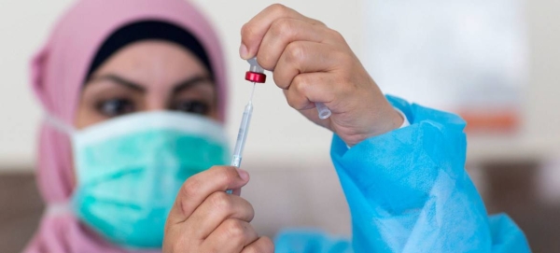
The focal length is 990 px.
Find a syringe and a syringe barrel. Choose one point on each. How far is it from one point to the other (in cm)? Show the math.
Syringe: at (246, 113), depth ~ 62.6 cm
Syringe barrel: at (243, 133), depth ~ 62.3 cm
Gap in the image plane ~ 1.3 cm
Depth gap = 62.6 - 62.3 = 0.3 cm
Distance = sqrt(gap in the image plane**2 + depth gap**2) = sqrt(1.3**2 + 0.3**2) = 1.3 cm
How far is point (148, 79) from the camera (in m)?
0.91
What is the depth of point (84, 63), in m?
0.94
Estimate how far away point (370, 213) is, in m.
0.63
